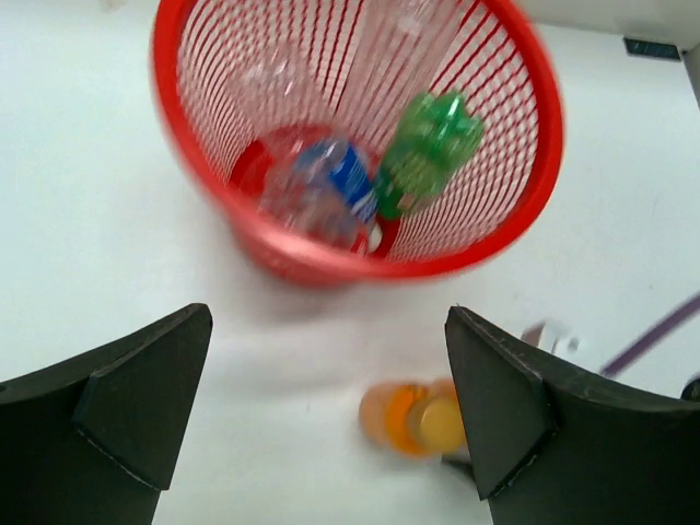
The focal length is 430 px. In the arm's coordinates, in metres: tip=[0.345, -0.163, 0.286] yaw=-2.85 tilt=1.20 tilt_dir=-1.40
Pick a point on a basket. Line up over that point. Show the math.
Basket: pixel (167, 77)
Going straight down, the gripper lands at: (257, 365)
Offset right in the picture: about -0.074 m
Offset up in the picture: about 0.140 m
Picture right, in the arm's axes = (cos(yaw), sin(yaw)) = (cos(-2.85), sin(-2.85)) = (-0.958, -0.287)
Picture up, in the arm's axes = (-sin(yaw), cos(yaw)) = (0.287, -0.958)
Move = offset right * picture right + offset up * picture up = -0.074 * (-0.958, -0.287) + 0.140 * (0.287, -0.958) = (0.111, -0.113) m
New position = tip + move = (0.345, -0.163) + (0.111, -0.113) = (0.456, -0.276) m
Length of the move = sqrt(0.111^2 + (-0.113)^2) = 0.158 m
Lined up to begin with (within 0.02 m)? 0.158 >= 0.02, so no
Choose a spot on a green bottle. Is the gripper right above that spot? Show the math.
Green bottle: pixel (421, 159)
Going straight down, the gripper lands at: (257, 365)
Offset right in the picture: about 0.107 m
Offset up in the picture: about 0.153 m
Picture right, in the arm's axes = (cos(yaw), sin(yaw)) = (cos(-2.85), sin(-2.85)) = (-0.958, -0.287)
Picture up, in the arm's axes = (-sin(yaw), cos(yaw)) = (0.287, -0.958)
Move = offset right * picture right + offset up * picture up = 0.107 * (-0.958, -0.287) + 0.153 * (0.287, -0.958) = (-0.059, -0.177) m
New position = tip + move = (0.345, -0.163) + (-0.059, -0.177) = (0.286, -0.340) m
Length of the move = sqrt((-0.059)^2 + (-0.177)^2) = 0.187 m
Lined up (within 0.02 m)? 0.187 >= 0.02, so no
